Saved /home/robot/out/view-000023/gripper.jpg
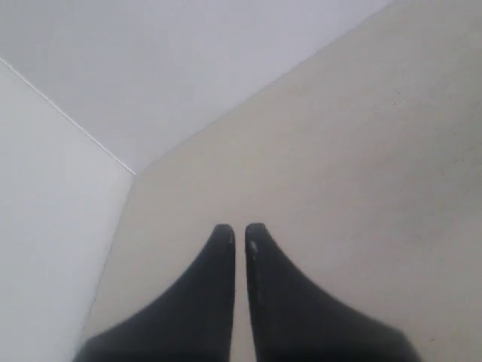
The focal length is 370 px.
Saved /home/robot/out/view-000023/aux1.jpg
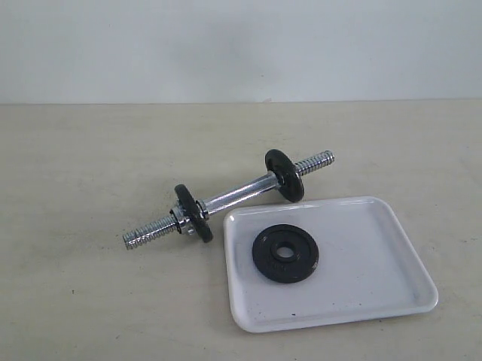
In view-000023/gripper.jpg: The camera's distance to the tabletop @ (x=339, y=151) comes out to 41 centimetres.
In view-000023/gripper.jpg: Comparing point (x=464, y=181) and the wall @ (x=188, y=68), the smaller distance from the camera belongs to point (x=464, y=181).
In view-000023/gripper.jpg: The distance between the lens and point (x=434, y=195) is 30 centimetres.
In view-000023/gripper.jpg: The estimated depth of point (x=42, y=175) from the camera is 60 centimetres.
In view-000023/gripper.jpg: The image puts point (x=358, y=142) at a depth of 40 centimetres.
